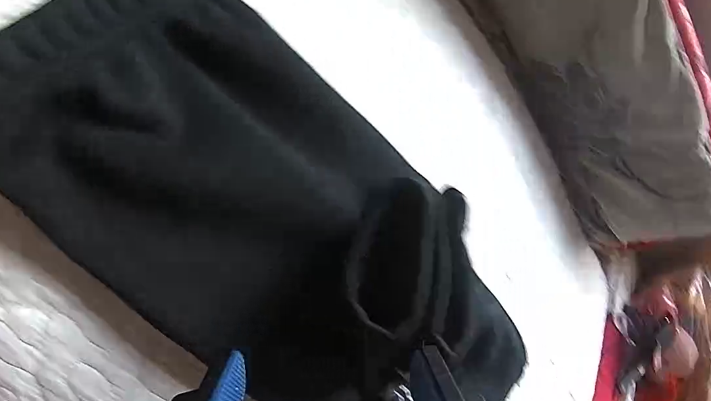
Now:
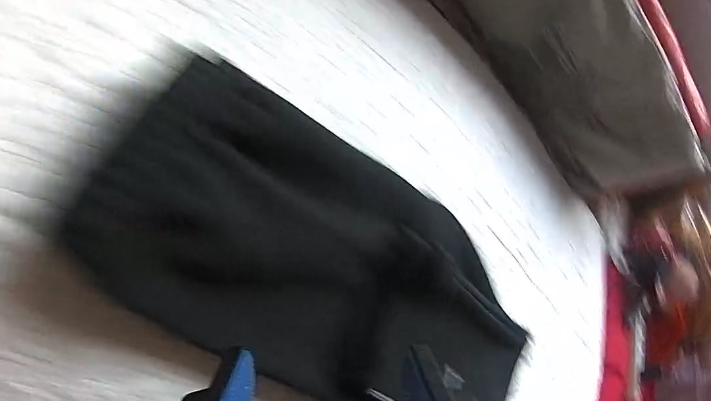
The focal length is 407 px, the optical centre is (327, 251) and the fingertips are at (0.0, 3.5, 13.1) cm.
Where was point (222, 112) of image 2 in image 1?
[184, 10]
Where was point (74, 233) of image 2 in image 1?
out of view
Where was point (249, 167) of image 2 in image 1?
[202, 79]
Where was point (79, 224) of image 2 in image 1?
out of view
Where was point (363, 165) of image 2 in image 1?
[346, 117]
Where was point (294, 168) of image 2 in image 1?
[257, 92]
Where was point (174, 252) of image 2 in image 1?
[83, 150]
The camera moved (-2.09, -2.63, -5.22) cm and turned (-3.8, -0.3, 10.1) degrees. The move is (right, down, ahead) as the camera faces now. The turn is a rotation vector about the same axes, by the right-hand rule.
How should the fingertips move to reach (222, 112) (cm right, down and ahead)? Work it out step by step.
Match in image 1: (184, 10)
Lens distortion: too large to triangulate
Estimated depth ~ 19.6 cm
Right of the camera ~ -5.4 cm
Down from the camera ~ -7.2 cm
From the fingertips = (right, down, depth) - fingertips = (-5.4, -7.2, 19.6) - (0.0, 3.5, 13.1) = (-5.4, -10.7, 6.5) cm
Between the fingers? no
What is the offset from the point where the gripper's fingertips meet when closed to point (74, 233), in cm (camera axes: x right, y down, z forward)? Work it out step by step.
Match in image 1: out of view, so can't triangulate
Estimated depth ~ 14.2 cm
Right of the camera ~ -10.3 cm
Down from the camera ~ -0.8 cm
From the fingertips = (right, down, depth) - fingertips = (-10.3, -0.8, 14.2) - (0.0, 3.5, 13.1) = (-10.3, -4.3, 1.1) cm
Between the fingers? no
